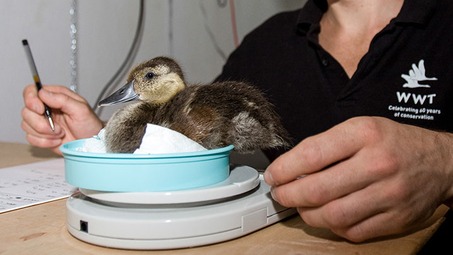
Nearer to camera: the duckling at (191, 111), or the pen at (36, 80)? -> The duckling
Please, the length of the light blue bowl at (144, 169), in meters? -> 0.13 m
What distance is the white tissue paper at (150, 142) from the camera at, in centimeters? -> 51 cm
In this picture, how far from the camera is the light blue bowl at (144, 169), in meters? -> 0.50 m
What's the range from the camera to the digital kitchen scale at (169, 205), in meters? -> 0.52 m
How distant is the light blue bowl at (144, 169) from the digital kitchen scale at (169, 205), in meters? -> 0.04 m
